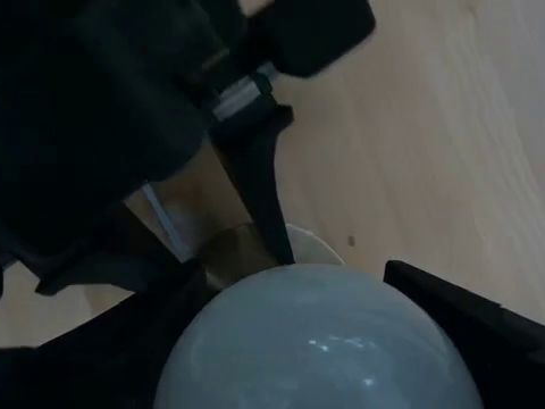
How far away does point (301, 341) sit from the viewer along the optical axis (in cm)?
6.4

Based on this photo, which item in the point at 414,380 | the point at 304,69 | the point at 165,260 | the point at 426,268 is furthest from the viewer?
the point at 426,268

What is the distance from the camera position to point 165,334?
73mm

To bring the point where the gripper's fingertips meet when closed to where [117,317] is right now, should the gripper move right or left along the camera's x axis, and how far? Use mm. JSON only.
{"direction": "left", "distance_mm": 35}

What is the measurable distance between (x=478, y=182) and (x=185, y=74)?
0.603 ft

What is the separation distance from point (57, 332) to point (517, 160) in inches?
10.39

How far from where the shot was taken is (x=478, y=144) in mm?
205

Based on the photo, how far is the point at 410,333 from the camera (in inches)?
2.67

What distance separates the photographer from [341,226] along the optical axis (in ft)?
0.646

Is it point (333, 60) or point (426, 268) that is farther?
point (426, 268)

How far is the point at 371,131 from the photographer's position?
0.202m

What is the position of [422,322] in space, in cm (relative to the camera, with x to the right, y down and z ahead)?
(2.9, 2.3, 7.2)

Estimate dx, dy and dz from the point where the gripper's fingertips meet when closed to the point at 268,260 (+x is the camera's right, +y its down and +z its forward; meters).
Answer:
(-0.008, 0.008, 0.069)

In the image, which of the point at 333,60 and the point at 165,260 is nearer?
the point at 333,60

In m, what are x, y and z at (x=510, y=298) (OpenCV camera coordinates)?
(0.125, 0.049, 0.198)

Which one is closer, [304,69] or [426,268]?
[304,69]

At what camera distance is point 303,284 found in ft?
0.237

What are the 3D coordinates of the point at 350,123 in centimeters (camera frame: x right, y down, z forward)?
(4.2, -4.4, 20.2)

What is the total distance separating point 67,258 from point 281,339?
9.1 centimetres

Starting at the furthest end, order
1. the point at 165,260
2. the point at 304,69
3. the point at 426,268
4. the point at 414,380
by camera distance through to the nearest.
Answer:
the point at 426,268
the point at 165,260
the point at 304,69
the point at 414,380

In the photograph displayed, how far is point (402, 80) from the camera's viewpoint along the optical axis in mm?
206

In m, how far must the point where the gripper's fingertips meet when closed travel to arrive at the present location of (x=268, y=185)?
0.042

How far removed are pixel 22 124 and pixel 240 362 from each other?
0.179 ft

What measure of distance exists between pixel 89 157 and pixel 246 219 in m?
0.135

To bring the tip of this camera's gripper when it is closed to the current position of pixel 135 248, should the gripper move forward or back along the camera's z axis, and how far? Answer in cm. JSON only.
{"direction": "forward", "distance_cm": 3.4}

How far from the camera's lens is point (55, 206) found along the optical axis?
0.068 metres

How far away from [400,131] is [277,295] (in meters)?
0.160
